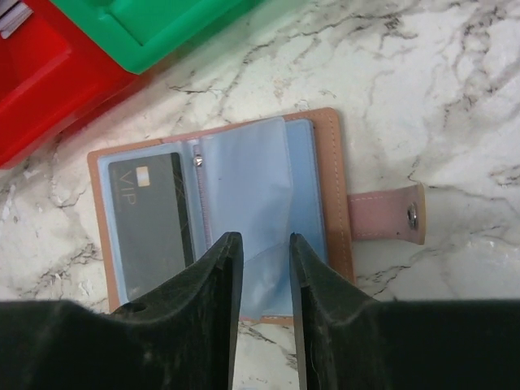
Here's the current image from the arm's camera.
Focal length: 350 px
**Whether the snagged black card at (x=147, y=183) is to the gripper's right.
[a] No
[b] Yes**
[a]

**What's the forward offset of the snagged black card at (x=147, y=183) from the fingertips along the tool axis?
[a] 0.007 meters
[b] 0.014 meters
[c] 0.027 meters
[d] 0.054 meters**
[d]

